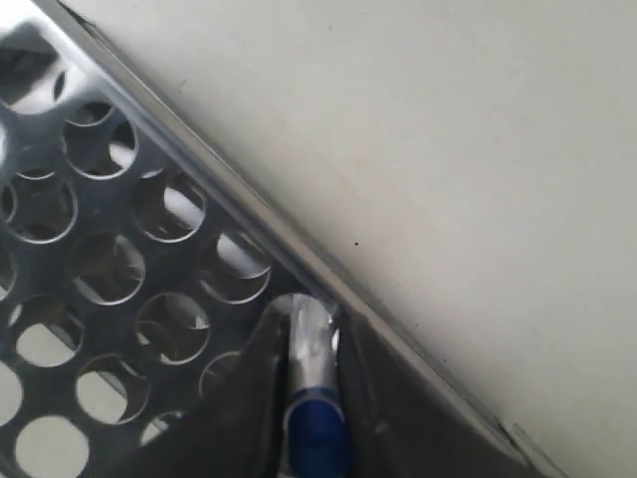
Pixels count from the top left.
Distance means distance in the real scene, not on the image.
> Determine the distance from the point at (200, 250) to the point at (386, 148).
11.6 cm
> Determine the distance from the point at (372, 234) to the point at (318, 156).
4.5 cm
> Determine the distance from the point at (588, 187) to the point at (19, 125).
23.3 cm
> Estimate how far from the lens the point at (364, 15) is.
22.4 cm
